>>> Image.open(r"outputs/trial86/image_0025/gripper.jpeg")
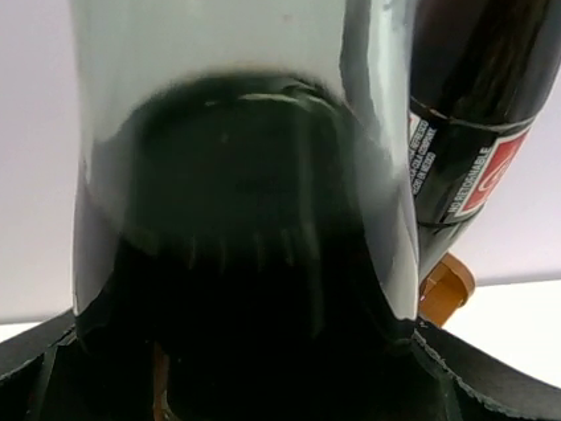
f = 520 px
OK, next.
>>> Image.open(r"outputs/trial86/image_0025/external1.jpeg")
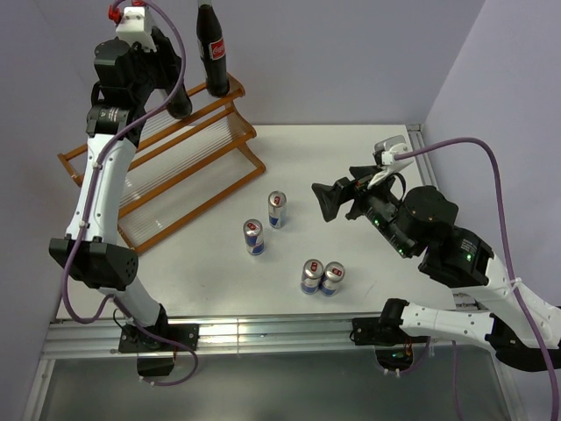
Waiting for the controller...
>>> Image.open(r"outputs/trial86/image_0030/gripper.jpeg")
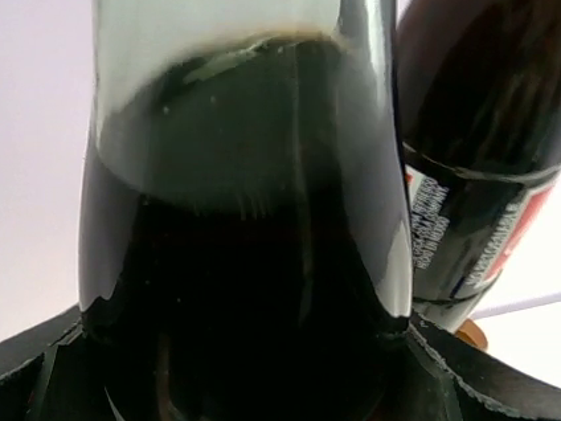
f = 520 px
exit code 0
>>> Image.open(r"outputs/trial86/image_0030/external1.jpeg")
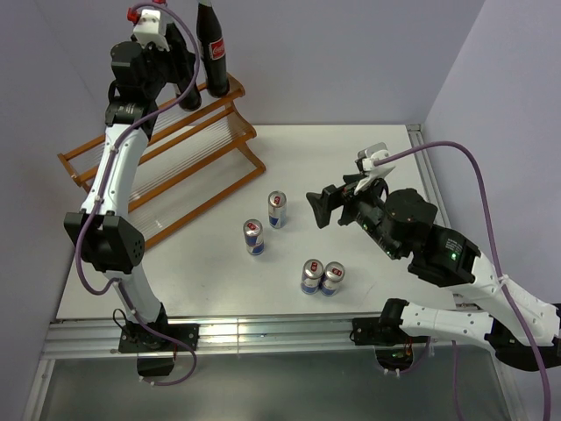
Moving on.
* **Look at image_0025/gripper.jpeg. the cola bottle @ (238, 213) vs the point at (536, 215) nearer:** the cola bottle @ (238, 213)
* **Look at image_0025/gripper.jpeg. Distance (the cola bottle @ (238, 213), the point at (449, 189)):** 0.152 m
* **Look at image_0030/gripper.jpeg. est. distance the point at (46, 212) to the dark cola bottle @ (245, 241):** 0.325 m
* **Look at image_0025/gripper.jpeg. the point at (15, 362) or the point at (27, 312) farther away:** the point at (27, 312)
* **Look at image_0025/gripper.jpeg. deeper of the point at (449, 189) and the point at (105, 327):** the point at (449, 189)
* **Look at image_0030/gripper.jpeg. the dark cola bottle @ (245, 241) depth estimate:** 0.077 m
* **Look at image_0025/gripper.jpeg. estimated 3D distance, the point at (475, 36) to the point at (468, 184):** 0.059 m
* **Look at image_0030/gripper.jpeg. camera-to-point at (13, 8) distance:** 0.263 m
